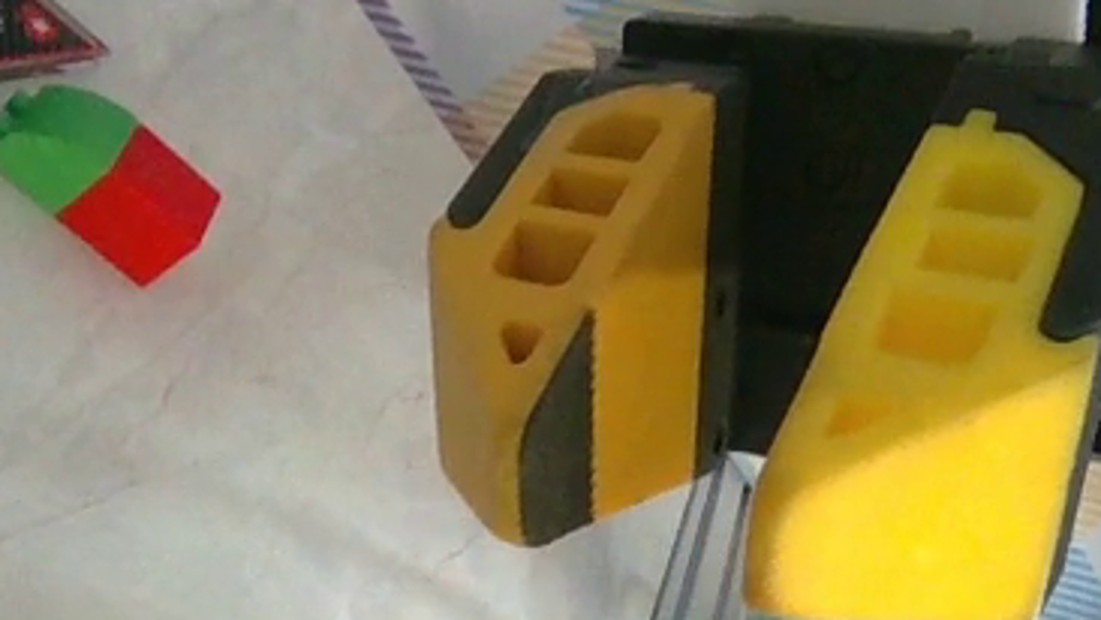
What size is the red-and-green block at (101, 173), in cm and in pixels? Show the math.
True size ≈ 7.5 cm
Endpoints: (10, 100), (193, 246)
Apparent size = √((193 - 10)² + (246 - 100)²) = 234 px
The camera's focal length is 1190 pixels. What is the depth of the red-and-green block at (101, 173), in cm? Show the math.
Depth = focal length × true size / apparent size = 1190 × 7.5 / 234 = 38.1 cm
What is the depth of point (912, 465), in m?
0.109
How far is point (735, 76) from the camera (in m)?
0.161
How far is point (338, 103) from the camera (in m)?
0.583
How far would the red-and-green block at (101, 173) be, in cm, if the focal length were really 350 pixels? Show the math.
Depth = focal length × true size / apparent size = 350 × 7.5 / 234 = 11.2 cm
